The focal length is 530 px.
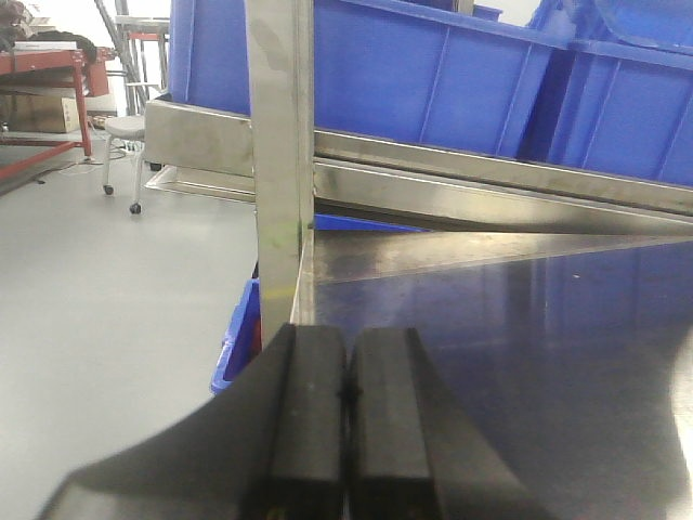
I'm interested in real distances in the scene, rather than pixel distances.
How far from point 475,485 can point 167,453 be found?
0.038 meters

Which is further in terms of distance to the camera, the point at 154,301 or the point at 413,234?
the point at 154,301

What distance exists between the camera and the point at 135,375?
146.4 centimetres

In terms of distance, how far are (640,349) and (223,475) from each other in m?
0.407

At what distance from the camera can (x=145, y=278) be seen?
1.933 m

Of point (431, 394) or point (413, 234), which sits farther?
point (413, 234)

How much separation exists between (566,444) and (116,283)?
1.841m

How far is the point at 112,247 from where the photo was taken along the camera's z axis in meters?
2.191

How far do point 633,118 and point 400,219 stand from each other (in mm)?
310

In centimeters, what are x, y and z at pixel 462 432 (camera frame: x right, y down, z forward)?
(1.9, 2.9, 7.9)

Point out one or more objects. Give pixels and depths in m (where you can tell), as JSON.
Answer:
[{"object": "steel table", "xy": [509, 325], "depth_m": 0.410}, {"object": "wheeled stool", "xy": [121, 131]}, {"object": "red-framed bench", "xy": [42, 65]}]

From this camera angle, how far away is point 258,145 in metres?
0.583

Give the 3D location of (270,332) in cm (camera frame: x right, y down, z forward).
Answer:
(-7.9, 11.7, 65.4)

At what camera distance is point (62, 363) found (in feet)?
4.905

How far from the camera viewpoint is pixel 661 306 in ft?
1.516

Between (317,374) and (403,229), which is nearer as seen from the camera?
(317,374)

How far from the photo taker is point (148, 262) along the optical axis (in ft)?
6.751

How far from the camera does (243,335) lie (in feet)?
3.588
